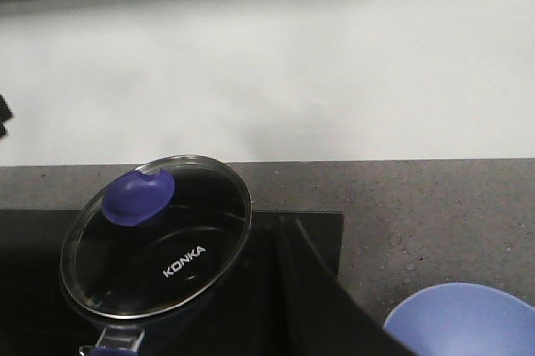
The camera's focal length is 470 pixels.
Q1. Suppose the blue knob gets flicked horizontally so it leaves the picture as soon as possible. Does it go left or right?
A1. left

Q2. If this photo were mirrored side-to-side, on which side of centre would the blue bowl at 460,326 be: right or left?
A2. left

